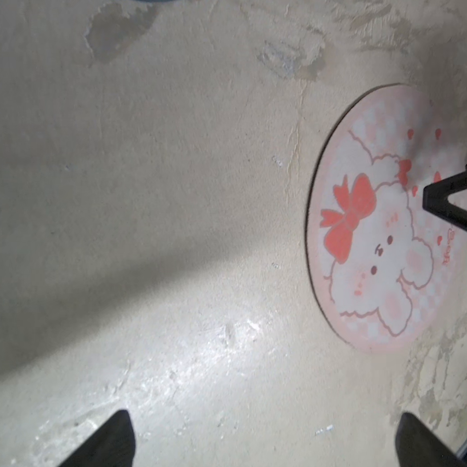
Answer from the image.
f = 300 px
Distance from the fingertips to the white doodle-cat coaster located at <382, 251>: 15 centimeters.
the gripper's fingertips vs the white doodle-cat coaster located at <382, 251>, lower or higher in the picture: Lower.
